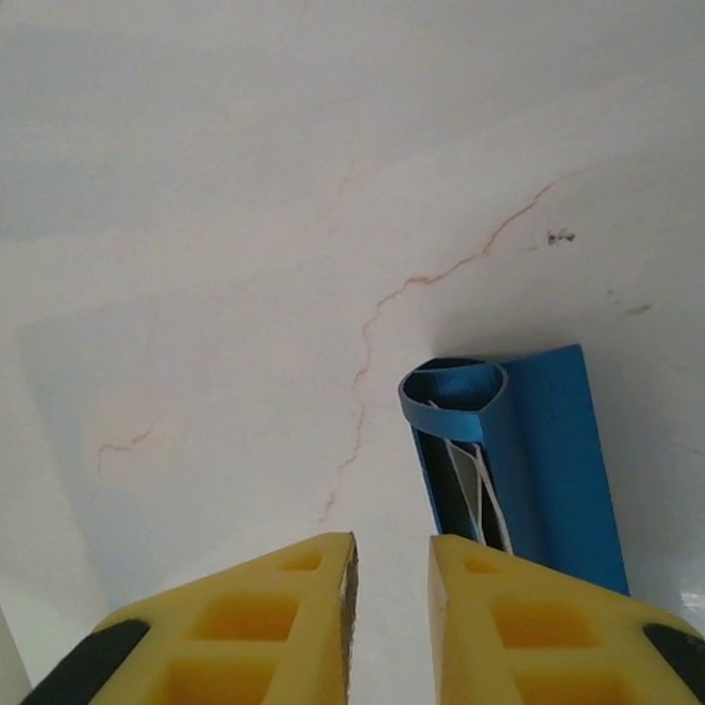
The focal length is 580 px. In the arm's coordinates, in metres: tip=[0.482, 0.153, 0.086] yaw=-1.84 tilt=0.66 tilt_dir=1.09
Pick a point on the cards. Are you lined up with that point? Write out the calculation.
Cards: pixel (467, 482)
Spot straight below the gripper: (492, 472)
Gap right in the image ≈ -0.006 m
Gap up in the image ≈ -0.006 m
Image right, in the arm's axes = (cos(yaw), sin(yaw)) = (cos(-1.84), sin(-1.84)) = (-0.266, -0.964)
Image up, in the arm's axes = (-sin(yaw), cos(yaw)) = (0.964, -0.266)
Move = gap right × image right + gap up × image up = -0.006 × (-0.266, -0.964) + (-0.006) × (0.964, -0.266) = (-0.004, 0.007) m
Target = tip + move = (0.482, 0.153) + (-0.004, 0.007) = (0.478, 0.160) m
Length of the move = √((-0.004)² + 0.007²) = 0.008 m
Lined up (within 0.02 m)? 0.008 < 0.02, so yes
